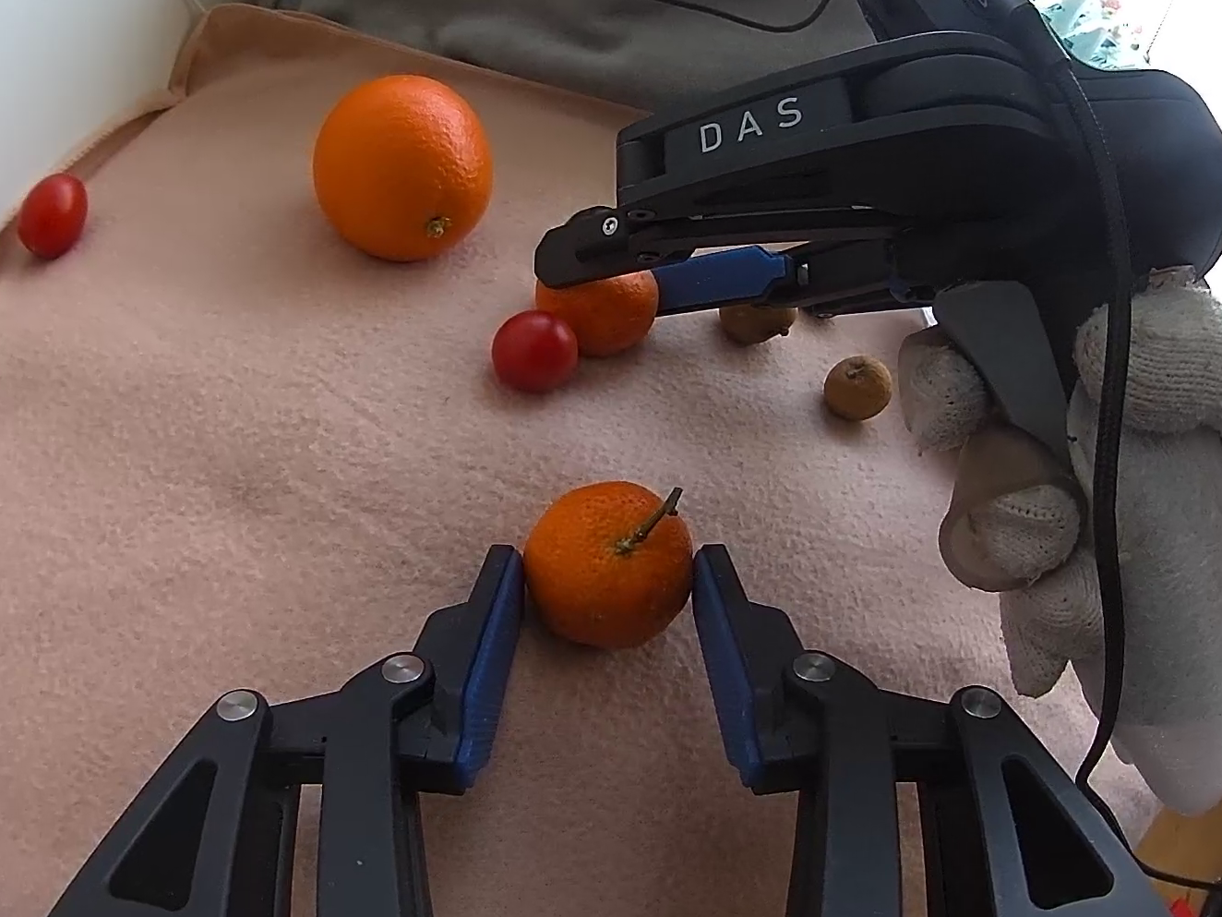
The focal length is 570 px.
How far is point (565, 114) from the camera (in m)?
0.31
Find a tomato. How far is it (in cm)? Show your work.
Location: (534, 348)
Opposite edges: (491, 351), (578, 351)
Size in pixels = 578 − 491 = 87 px
Real size ≈ 2.5 cm
Depth = focal length × real size / size in pixels = 570 × 2.5 / 87 = 16.4 cm
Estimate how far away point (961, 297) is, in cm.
10.0
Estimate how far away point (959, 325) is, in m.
0.10
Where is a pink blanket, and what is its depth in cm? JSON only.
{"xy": [181, 461], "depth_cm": 11.1}
